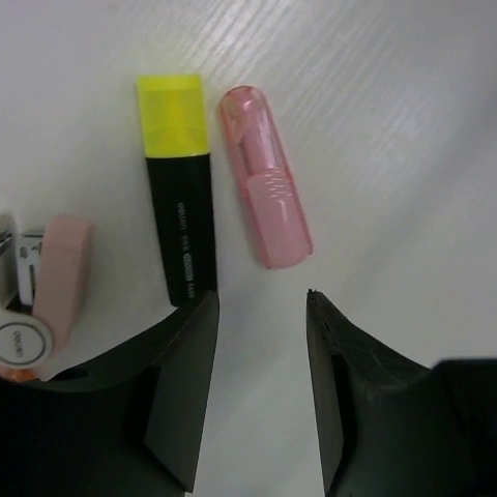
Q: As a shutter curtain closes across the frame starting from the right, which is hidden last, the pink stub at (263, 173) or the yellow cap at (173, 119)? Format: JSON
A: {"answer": "the yellow cap"}
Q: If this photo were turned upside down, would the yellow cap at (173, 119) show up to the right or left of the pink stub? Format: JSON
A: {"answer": "right"}
